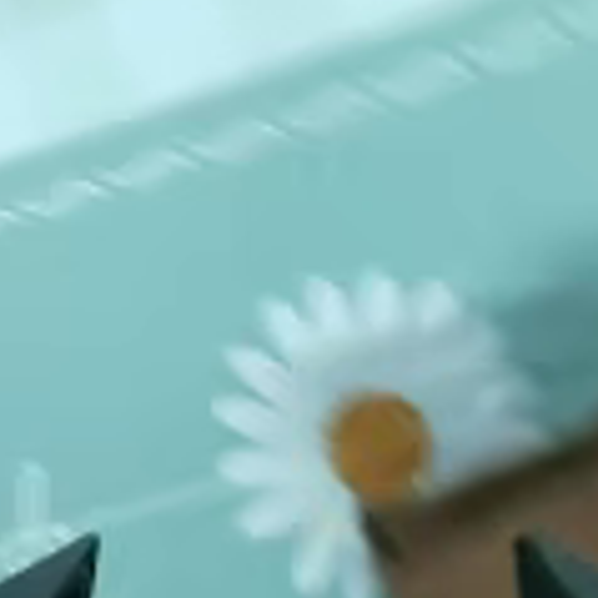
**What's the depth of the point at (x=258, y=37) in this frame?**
0.422 m.

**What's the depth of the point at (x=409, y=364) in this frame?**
0.422 m.

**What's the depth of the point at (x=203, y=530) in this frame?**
0.436 m.

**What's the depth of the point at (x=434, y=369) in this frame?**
0.421 m.

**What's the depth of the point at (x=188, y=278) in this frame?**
0.432 m.

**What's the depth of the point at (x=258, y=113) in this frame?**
0.424 m.

